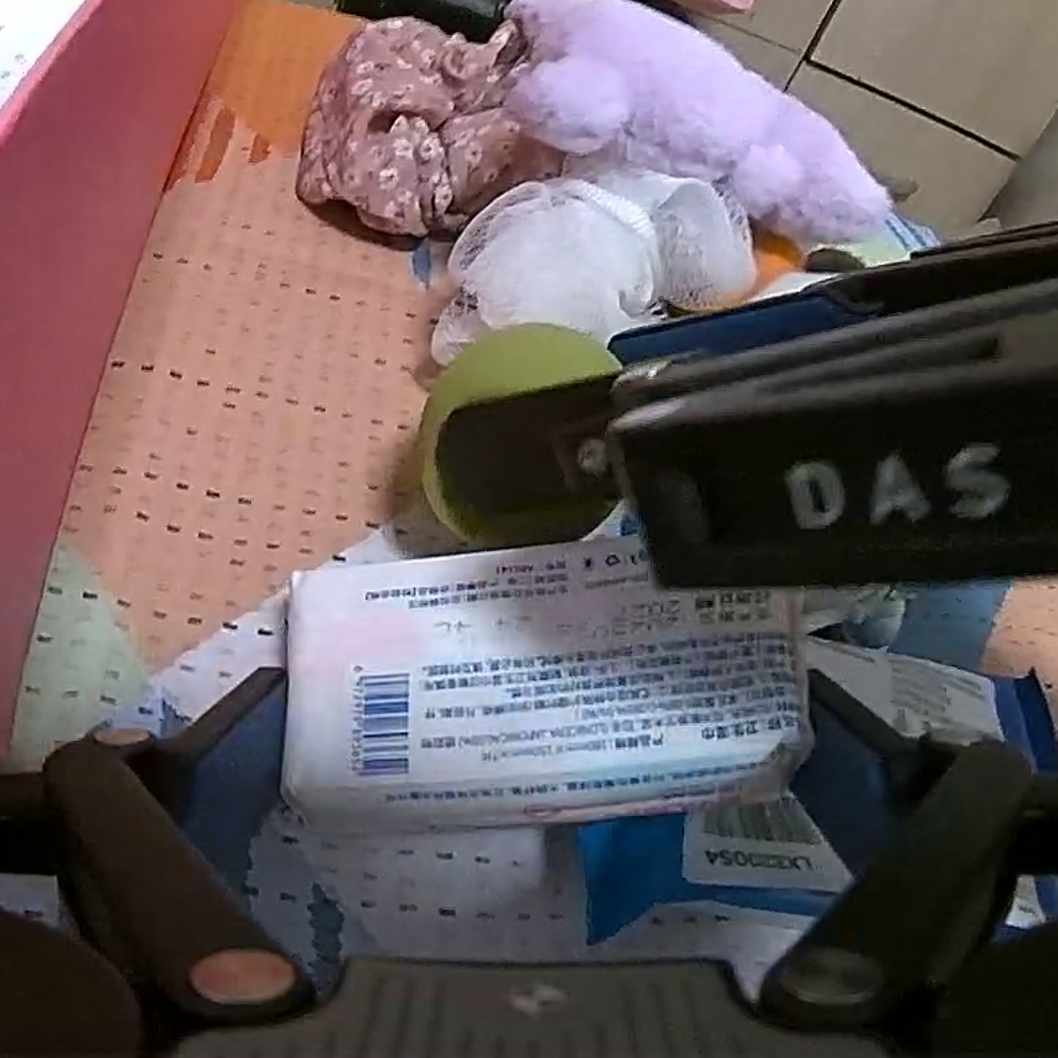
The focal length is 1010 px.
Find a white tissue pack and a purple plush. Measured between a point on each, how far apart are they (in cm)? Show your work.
White tissue pack: pixel (492, 687), depth ≈ 13.7 cm
Purple plush: pixel (612, 74), depth ≈ 21.9 cm
Gap in the image plane ≈ 12.2 cm
Depth gap = 21.9 - 13.7 = 8.2 cm
Distance = √(gap in the image plane² + depth gap²) = √(12.2² + 8.2²) = 14.7 cm
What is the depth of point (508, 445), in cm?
14.6
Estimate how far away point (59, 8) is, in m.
0.286
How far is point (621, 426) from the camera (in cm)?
10.3
